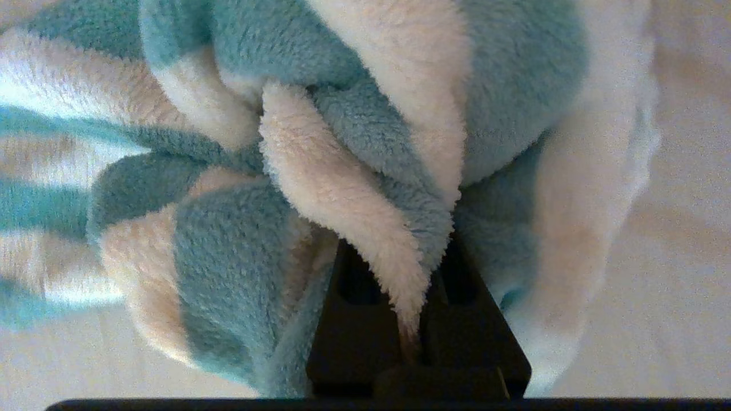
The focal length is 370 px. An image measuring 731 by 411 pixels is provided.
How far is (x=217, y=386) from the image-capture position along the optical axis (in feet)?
0.604

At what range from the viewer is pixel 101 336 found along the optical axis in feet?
0.645

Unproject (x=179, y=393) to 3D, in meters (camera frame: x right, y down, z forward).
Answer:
(-0.097, 0.095, 0.187)

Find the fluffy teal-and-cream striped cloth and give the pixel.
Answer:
(320, 170)

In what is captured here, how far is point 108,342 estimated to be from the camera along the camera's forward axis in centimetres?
19.6

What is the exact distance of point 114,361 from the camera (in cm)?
19.6

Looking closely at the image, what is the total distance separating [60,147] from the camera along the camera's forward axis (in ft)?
0.550

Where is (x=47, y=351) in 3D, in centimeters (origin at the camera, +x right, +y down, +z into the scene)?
(-17.9, 8.1, 20.3)

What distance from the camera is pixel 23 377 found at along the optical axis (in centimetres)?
20.7

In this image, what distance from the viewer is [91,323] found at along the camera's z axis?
0.647 ft

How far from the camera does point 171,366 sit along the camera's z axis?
0.189 metres
